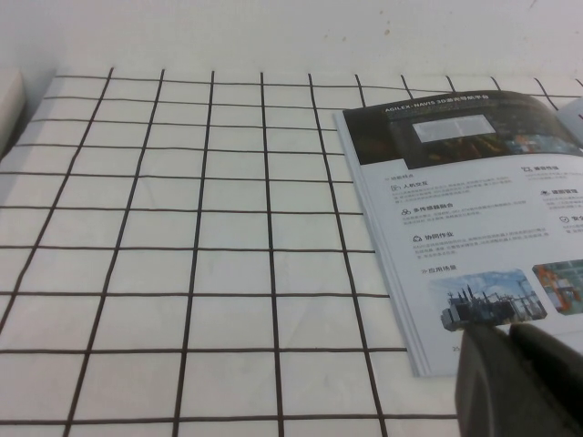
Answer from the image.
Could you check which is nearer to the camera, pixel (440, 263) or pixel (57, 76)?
Pixel (440, 263).

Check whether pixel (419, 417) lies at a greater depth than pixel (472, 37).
No.

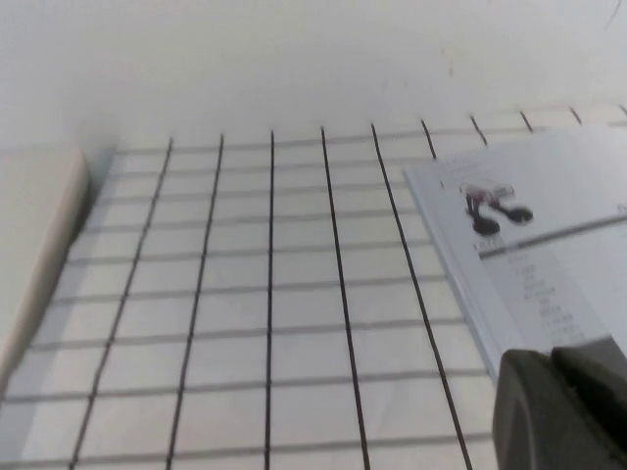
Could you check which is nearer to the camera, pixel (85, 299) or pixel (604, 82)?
Pixel (85, 299).

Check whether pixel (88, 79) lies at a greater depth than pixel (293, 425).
Yes.

